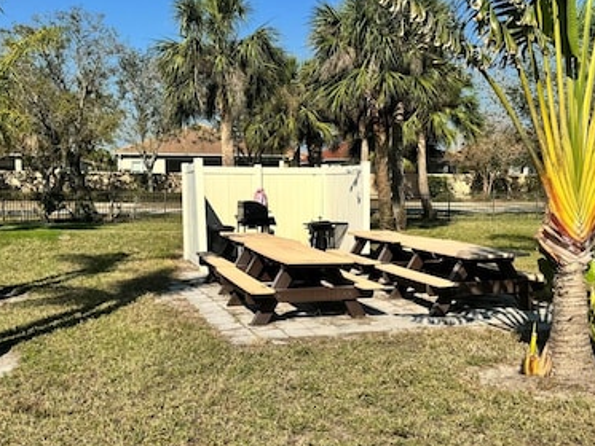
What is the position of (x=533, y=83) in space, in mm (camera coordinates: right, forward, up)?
(1954, 5398, 1153)

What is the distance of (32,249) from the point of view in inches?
594

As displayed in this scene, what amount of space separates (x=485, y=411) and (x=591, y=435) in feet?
2.34

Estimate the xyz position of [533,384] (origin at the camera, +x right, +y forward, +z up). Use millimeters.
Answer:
(1923, 5257, -1320)

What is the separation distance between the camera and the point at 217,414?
4595 millimetres

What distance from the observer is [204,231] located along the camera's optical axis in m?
12.5

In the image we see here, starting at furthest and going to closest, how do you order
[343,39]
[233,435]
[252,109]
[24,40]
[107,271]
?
[252,109] → [343,39] → [107,271] → [24,40] → [233,435]

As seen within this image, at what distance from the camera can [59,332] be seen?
7155 mm

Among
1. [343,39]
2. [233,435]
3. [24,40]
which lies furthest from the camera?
[343,39]

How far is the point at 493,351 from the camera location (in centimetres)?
636

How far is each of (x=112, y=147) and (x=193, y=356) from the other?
88.9ft

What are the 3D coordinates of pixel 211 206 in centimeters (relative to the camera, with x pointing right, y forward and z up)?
(-169, 1277, 32)

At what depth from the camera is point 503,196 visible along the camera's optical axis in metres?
46.2

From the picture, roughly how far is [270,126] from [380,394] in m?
22.7

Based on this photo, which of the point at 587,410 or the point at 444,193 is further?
the point at 444,193

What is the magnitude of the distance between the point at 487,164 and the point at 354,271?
35.7m

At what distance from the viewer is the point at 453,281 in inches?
320

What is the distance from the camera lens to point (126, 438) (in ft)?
13.7

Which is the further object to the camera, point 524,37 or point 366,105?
point 366,105

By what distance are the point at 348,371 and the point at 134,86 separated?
33.0 metres

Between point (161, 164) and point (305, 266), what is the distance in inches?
1880

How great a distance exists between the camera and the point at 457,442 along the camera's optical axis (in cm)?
412
